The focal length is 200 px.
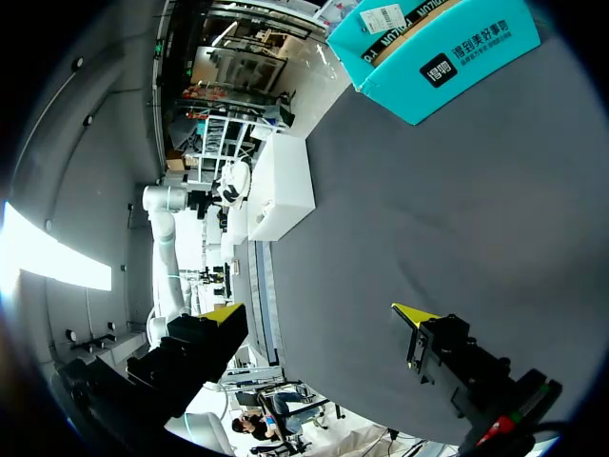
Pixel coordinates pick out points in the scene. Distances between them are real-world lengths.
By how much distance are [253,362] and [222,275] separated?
78.31 inches

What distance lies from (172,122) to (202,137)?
2.385 ft

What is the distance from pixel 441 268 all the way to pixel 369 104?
42.8 cm

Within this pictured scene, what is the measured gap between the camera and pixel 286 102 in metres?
3.076

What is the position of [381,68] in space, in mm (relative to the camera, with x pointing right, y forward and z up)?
(89, 202, 238)

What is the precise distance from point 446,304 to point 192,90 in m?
3.860

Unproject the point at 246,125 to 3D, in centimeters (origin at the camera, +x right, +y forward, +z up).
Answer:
(-132.3, 311.0, 200.6)

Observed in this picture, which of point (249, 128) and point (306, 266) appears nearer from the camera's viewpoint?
point (306, 266)

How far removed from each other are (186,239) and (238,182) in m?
4.465

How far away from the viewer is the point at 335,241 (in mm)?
549

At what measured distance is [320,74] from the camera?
2.247 m

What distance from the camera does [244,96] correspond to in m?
2.658

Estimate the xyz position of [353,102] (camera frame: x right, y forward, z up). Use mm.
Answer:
(100, 485, 385)

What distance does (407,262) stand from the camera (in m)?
0.349

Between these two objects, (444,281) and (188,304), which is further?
(188,304)

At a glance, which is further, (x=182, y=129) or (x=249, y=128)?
(x=249, y=128)

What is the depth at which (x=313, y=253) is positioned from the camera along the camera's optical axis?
65.0cm

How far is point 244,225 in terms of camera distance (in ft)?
5.285

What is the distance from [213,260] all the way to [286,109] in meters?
3.416

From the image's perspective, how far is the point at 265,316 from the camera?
121.4 cm

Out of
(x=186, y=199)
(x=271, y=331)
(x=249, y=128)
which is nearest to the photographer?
(x=186, y=199)

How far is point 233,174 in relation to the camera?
60.7 cm

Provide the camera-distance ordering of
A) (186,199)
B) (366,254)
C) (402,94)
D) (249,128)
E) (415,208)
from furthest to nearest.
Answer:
(249,128)
(186,199)
(366,254)
(415,208)
(402,94)
